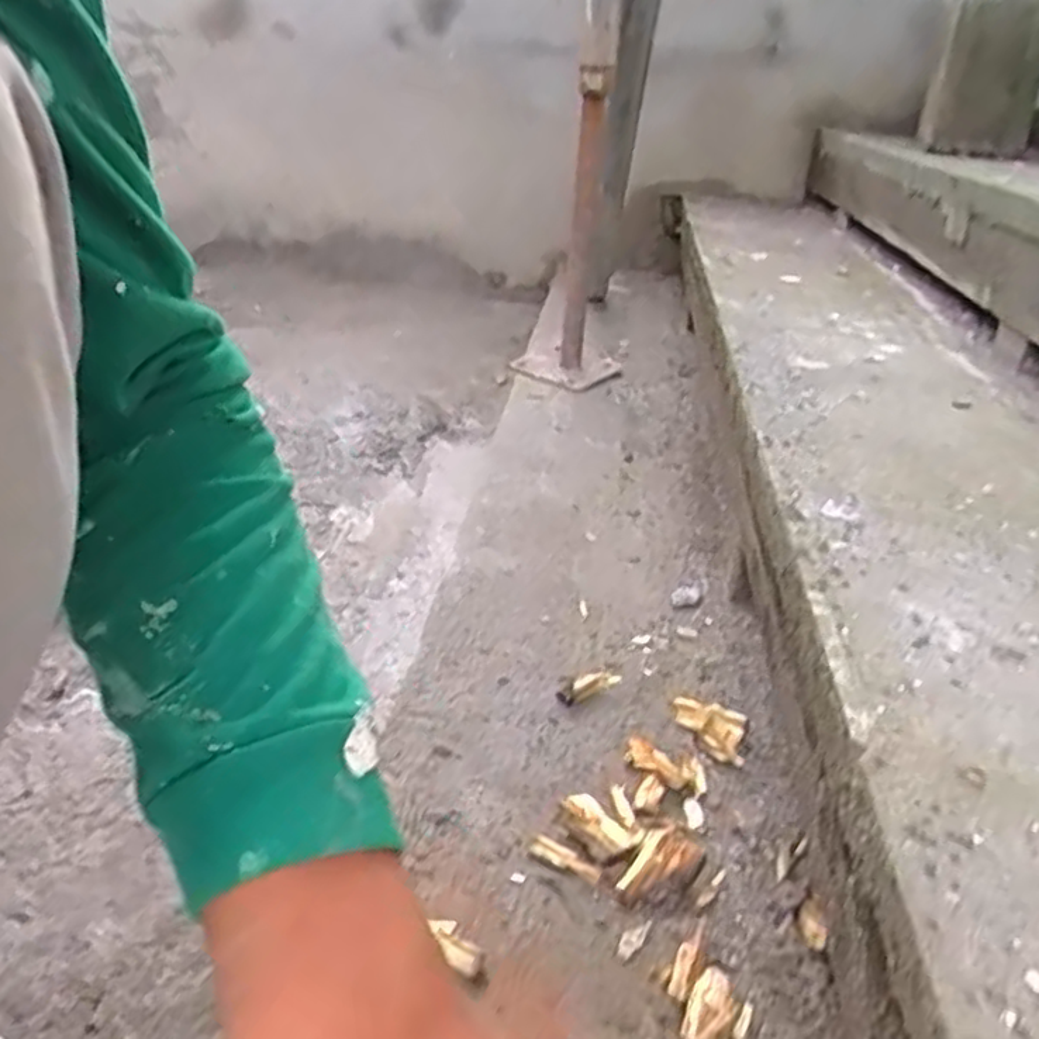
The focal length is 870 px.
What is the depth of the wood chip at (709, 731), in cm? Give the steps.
Endpoints: (671, 708), (748, 724)
Actual size ≈ 5.0 cm
Apparent size = √((748 − 671)² + (724 − 708)²) = 79 px
Depth = focal length × actual size / apparent size = 870 × 5.0 / 79 = 55.1 cm
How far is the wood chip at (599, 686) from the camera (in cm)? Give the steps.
Endpoints: (573, 699), (620, 675)
Actual size ≈ 3.6 cm
Apparent size = √((620 − 573)² + (699 − 675)²) = 53 px
Depth = focal length × actual size / apparent size = 870 × 3.6 / 53 = 59.1 cm
